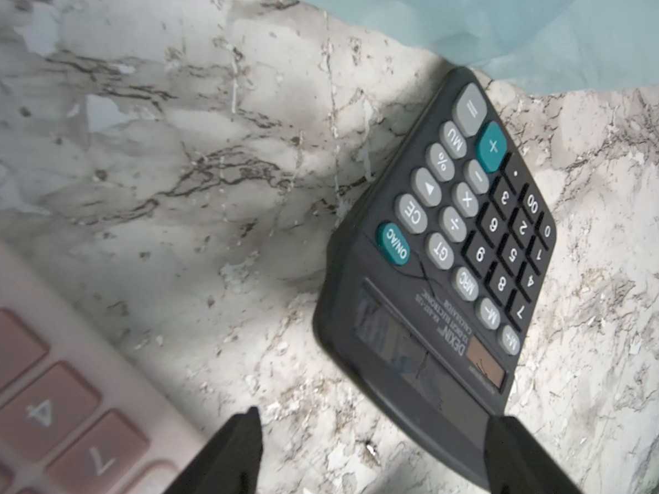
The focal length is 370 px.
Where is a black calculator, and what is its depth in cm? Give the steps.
Position in the image: (442, 244)
Edges: (392, 419), (484, 92)
Size in the image = sqrt((484 - 392)^2 + (419 - 92)^2) = 340 px
Real size ≈ 13.0 cm
Depth = focal length * real size / size in the image = 370 * 13.0 / 340 = 14.1 cm
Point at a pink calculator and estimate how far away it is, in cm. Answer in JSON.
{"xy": [8, 439], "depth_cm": 8.7}
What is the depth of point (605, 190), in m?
0.281
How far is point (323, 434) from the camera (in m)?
0.154
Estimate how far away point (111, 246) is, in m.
0.109
